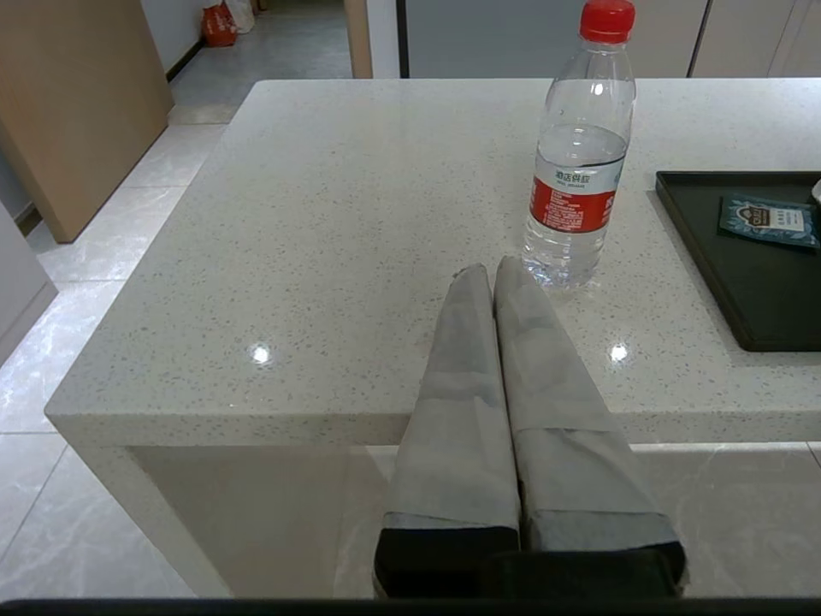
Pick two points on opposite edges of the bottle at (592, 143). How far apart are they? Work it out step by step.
Real size ≈ 6.1 cm
Opposite edges: (539, 136), (626, 148)
Size in pixels = √((626 − 539)² + (148 − 136)²) = 88 px
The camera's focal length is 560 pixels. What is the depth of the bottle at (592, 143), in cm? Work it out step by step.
Depth = focal length × real size / size in pixels = 560 × 6.1 / 88 = 38.8 cm
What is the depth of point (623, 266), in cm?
48.5
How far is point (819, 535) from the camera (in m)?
1.130
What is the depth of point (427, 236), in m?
0.517
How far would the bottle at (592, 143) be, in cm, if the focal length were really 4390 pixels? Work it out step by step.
Depth = focal length × real size / size in pixels = 4390 × 6.1 / 88 = 304.3 cm
